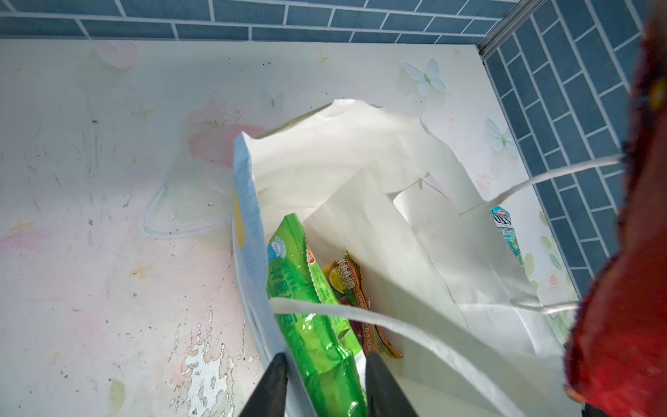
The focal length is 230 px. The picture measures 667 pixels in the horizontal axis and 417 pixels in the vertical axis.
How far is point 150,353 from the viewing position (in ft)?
0.968

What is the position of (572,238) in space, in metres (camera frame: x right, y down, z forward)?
(0.617, 0.034, 0.582)

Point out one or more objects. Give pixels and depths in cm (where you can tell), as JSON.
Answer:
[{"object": "orange packet", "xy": [346, 278], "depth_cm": 32.1}, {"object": "paper bag", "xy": [342, 162]}]

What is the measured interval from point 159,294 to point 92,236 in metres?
0.109

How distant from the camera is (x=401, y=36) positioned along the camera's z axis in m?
0.541

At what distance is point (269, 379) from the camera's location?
0.077 meters

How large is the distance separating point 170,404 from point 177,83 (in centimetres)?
43.0

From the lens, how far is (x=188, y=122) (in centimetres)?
36.5

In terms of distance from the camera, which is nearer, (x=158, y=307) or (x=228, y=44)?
(x=158, y=307)

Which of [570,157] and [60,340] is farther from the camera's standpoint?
[570,157]

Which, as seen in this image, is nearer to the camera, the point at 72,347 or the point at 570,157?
the point at 72,347

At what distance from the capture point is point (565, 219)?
23.05 inches

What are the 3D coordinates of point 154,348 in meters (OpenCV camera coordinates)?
(-0.218, 0.148, 0.297)

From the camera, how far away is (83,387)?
270mm

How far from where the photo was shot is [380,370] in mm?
81

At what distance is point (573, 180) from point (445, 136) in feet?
1.099

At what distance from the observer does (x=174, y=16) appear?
1.199 feet

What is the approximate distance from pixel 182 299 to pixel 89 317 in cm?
10.0
